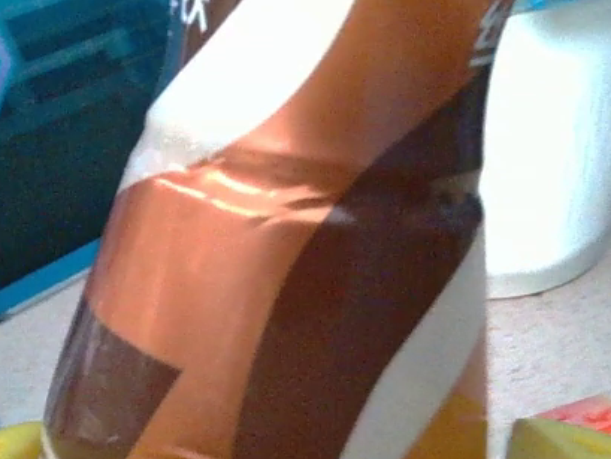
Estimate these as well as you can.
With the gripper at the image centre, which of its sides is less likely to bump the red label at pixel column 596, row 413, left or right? Left.
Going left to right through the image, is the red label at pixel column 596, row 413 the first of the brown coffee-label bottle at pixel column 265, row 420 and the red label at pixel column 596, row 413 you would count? No.
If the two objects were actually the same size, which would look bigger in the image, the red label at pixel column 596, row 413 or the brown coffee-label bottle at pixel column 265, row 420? The brown coffee-label bottle.
